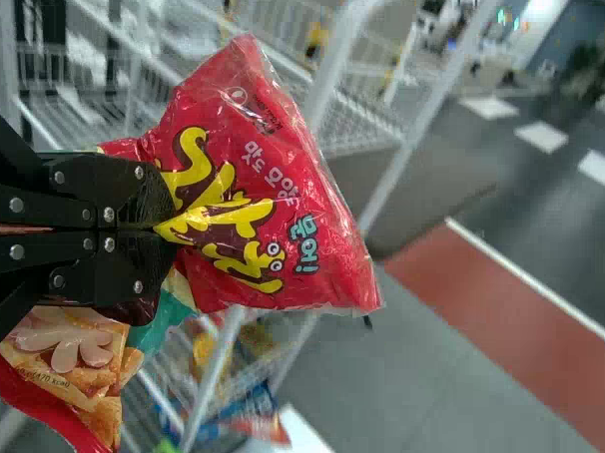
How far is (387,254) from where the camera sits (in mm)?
666

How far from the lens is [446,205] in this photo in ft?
2.933

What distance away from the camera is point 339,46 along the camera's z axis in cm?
30.0

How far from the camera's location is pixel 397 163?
0.560 metres

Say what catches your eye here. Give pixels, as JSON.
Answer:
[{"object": "red snack bag", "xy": [329, 260]}]

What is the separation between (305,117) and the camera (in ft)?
1.094

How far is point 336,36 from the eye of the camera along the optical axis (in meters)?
0.298

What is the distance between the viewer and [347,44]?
11.87 inches
